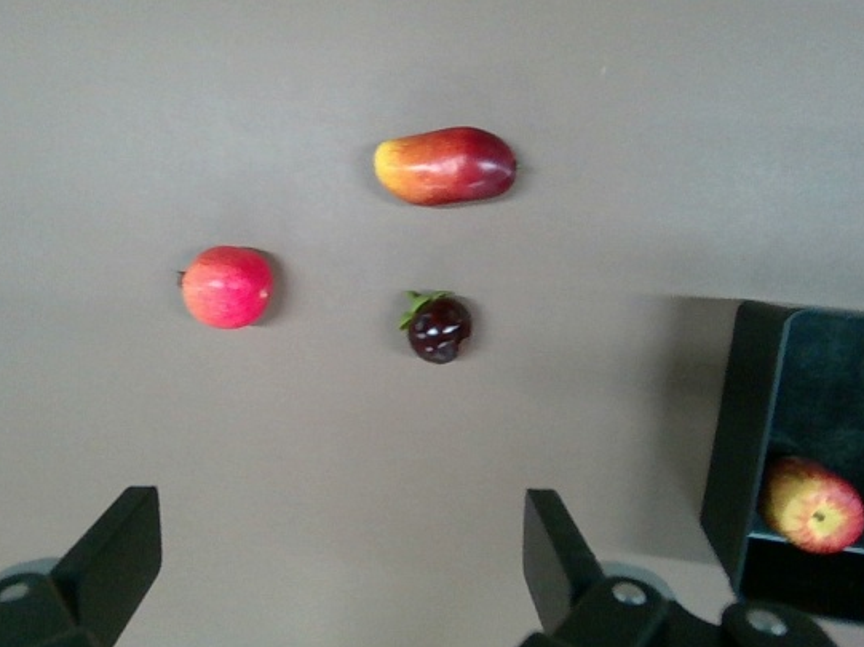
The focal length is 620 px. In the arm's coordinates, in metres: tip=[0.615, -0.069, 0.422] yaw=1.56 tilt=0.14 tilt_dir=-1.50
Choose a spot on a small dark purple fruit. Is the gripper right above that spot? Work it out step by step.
Small dark purple fruit: pixel (439, 326)
Where the gripper would land: (430, 313)
Gap right in the picture ≈ 0.008 m
Gap up in the picture ≈ -0.012 m
Picture right, in the arm's axes = (cos(yaw), sin(yaw)) = (cos(1.56), sin(1.56)) = (0.011, 1.000)
Picture up, in the arm's axes = (-sin(yaw), cos(yaw)) = (-1.000, 0.011)
Move = gap right × picture right + gap up × picture up = 0.008 × (0.011, 1.000) + (-0.012) × (-1.000, 0.011) = (0.012, 0.008) m
New position = tip + move = (0.615, -0.069) + (0.012, 0.008) = (0.627, -0.061) m
Distance to move = √(0.012² + 0.008²) = 0.014 m
Lined up (within 0.02 m)? 0.014 < 0.02, so yes
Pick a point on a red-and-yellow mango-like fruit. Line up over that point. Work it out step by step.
Red-and-yellow mango-like fruit: pixel (446, 166)
Where the gripper would land: (430, 313)
Gap right in the picture ≈ 0.016 m
Gap up in the picture ≈ 0.124 m
Picture right, in the arm's axes = (cos(yaw), sin(yaw)) = (cos(1.56), sin(1.56)) = (0.011, 1.000)
Picture up, in the arm's axes = (-sin(yaw), cos(yaw)) = (-1.000, 0.011)
Move = gap right × picture right + gap up × picture up = 0.016 × (0.011, 1.000) + 0.124 × (-1.000, 0.011) = (-0.124, 0.017) m
New position = tip + move = (0.615, -0.069) + (-0.124, 0.017) = (0.491, -0.052) m
Distance to move = √((-0.124)² + 0.017²) = 0.125 m
Lined up before moving (within 0.02 m)? 0.125 ≥ 0.02, so no
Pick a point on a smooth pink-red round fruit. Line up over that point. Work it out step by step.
Smooth pink-red round fruit: pixel (225, 288)
Where the gripper would land: (430, 313)
Gap right in the picture ≈ -0.178 m
Gap up in the picture ≈ 0.025 m
Picture right, in the arm's axes = (cos(yaw), sin(yaw)) = (cos(1.56), sin(1.56)) = (0.011, 1.000)
Picture up, in the arm's axes = (-sin(yaw), cos(yaw)) = (-1.000, 0.011)
Move = gap right × picture right + gap up × picture up = -0.178 × (0.011, 1.000) + 0.025 × (-1.000, 0.011) = (-0.027, -0.178) m
New position = tip + move = (0.615, -0.069) + (-0.027, -0.178) = (0.588, -0.247) m
Distance to move = √((-0.027)² + (-0.178)²) = 0.180 m
Lined up before moving (within 0.02 m)? 0.180 ≥ 0.02, so no
